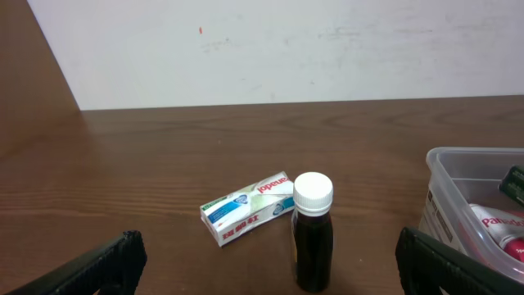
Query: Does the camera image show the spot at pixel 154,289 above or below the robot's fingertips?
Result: below
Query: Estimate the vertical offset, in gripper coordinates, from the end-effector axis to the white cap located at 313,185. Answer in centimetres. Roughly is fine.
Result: down by 4 cm
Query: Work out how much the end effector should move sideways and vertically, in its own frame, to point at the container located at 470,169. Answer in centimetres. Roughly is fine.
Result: right by 19 cm, down by 5 cm
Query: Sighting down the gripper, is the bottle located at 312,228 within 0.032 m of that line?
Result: no
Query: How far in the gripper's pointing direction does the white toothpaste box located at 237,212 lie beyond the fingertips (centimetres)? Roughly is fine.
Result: around 16 cm
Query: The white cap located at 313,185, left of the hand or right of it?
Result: right
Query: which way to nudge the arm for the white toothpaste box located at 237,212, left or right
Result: left
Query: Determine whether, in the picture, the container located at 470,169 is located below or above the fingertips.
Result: above
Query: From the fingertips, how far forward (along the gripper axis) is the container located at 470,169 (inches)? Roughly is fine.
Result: around 6 in
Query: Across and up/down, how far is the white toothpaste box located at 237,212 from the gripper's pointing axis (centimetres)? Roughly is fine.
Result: left by 3 cm, down by 12 cm
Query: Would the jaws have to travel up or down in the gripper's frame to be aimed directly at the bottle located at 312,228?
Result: down
